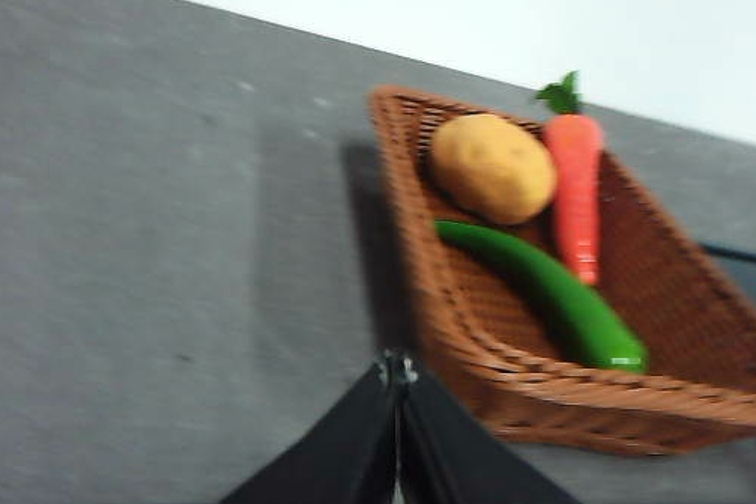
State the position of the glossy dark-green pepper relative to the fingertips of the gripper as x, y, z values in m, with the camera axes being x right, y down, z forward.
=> 0.080, 0.003, 0.236
